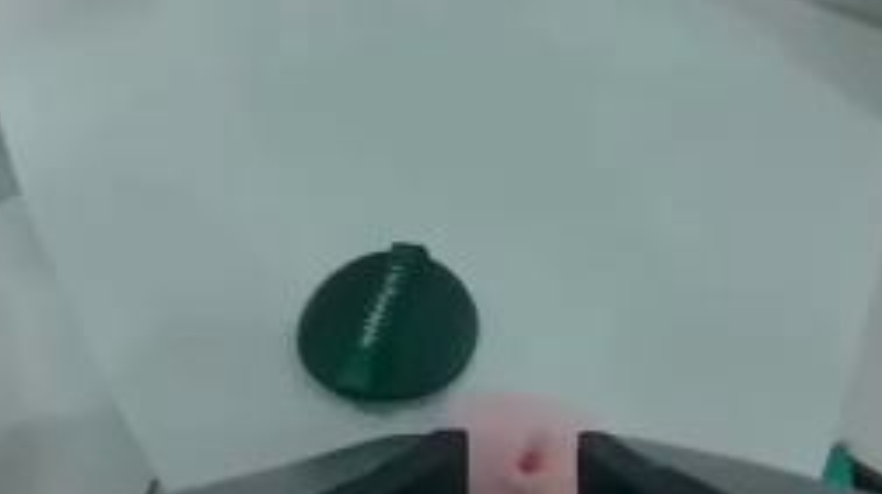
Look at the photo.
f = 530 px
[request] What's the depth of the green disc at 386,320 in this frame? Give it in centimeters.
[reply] I'd estimate 15.0 centimeters.
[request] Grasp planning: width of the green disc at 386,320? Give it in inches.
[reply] 2.1 inches, roughly.
